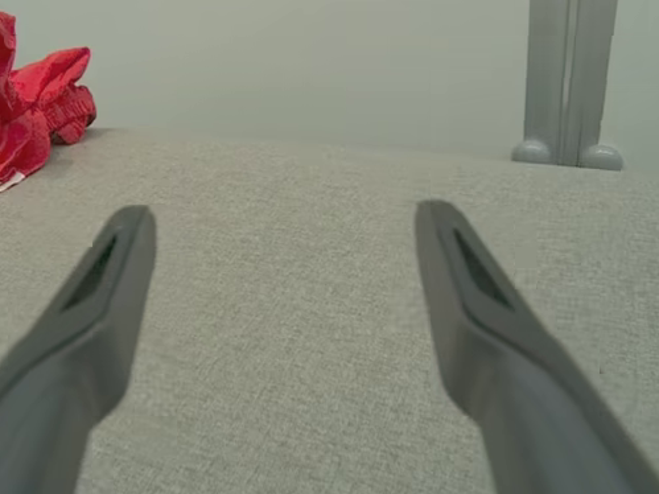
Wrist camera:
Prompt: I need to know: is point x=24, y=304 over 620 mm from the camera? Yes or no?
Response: no

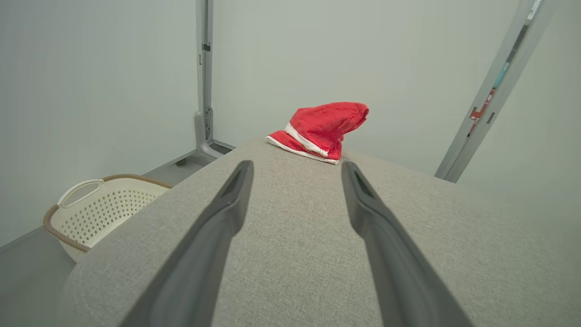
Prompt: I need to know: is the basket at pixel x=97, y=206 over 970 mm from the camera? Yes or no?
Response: no

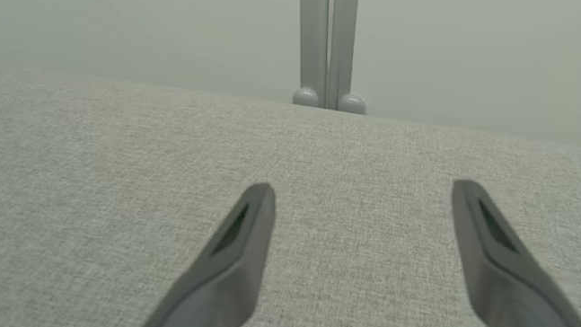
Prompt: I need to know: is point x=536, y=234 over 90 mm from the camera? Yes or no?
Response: yes

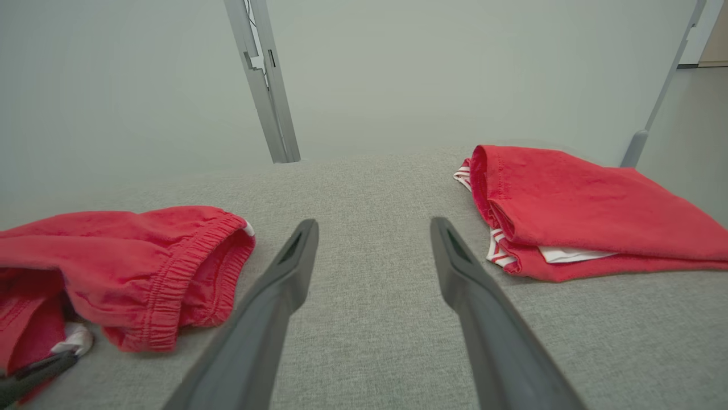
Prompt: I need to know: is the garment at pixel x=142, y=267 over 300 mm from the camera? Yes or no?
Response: no

